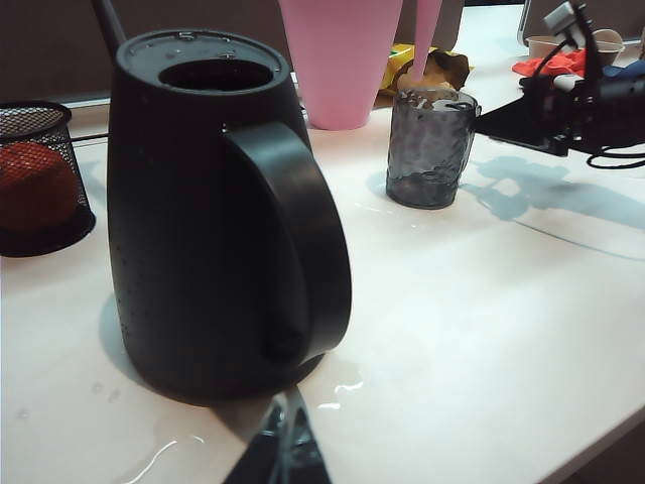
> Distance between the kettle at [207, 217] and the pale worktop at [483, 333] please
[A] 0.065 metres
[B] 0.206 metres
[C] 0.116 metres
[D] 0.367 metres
B
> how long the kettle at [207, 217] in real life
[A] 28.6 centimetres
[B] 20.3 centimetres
B
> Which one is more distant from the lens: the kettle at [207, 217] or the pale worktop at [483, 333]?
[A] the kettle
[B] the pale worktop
B
